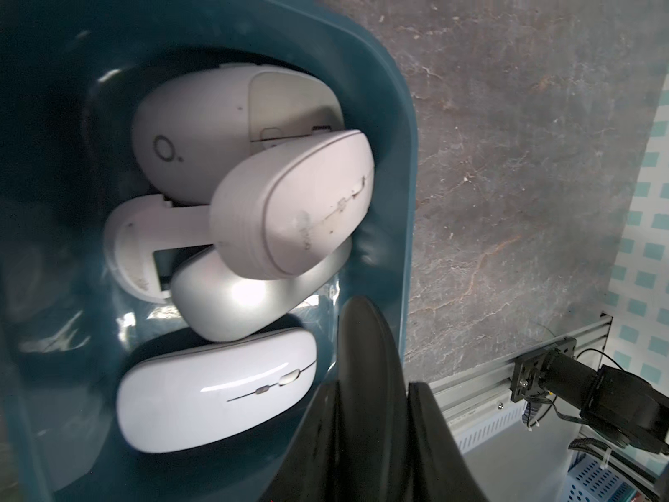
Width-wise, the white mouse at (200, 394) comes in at 5.6 centimetres.
